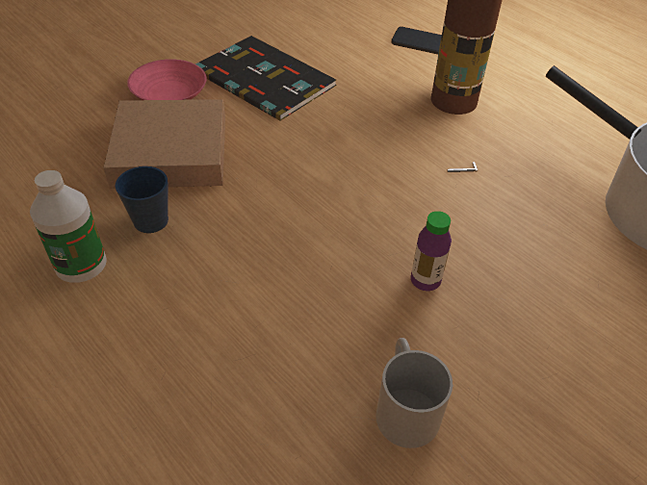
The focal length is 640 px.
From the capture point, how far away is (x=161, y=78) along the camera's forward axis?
3.945ft

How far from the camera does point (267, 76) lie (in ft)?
3.966

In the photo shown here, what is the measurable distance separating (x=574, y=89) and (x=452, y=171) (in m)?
0.230

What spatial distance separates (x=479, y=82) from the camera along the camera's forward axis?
3.715ft

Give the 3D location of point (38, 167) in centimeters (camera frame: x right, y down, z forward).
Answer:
(-44.7, -11.7, 103.7)

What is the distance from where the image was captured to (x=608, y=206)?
1.000 meters

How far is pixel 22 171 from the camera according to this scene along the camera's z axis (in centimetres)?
103.0

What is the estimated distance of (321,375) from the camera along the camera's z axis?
0.792m

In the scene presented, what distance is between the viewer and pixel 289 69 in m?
1.227

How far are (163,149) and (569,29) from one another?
0.941m

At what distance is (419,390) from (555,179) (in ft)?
1.581

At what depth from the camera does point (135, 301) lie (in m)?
0.863

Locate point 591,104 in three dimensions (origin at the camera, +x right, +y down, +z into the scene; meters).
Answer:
(0.422, -0.218, 0.991)

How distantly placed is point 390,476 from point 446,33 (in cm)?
73.0

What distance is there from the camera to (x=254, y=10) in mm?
1403

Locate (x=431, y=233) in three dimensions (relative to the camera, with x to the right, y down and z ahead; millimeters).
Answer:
(139, -12, 816)
